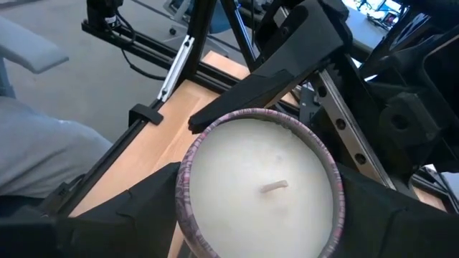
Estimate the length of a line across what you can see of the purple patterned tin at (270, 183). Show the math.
True size ~ 5.8 cm
Edge pixels: (176, 183), (341, 183)
Apparent size = 341 - 176 = 165 px
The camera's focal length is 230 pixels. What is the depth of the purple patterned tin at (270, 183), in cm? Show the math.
Depth = focal length * true size / apparent size = 230 * 5.8 / 165 = 8.1 cm
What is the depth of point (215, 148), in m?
0.09
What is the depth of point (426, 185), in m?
0.60
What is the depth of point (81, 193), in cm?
31.0
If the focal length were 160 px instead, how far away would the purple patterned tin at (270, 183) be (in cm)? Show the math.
Depth = focal length * true size / apparent size = 160 * 5.8 / 165 = 5.6 cm
